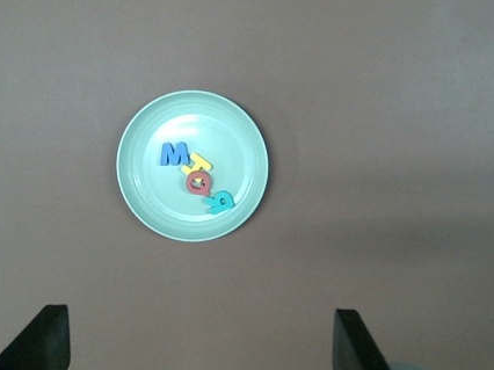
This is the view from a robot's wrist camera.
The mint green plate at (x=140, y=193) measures 20.0 cm across.
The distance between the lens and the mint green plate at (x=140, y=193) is 60.9 cm.
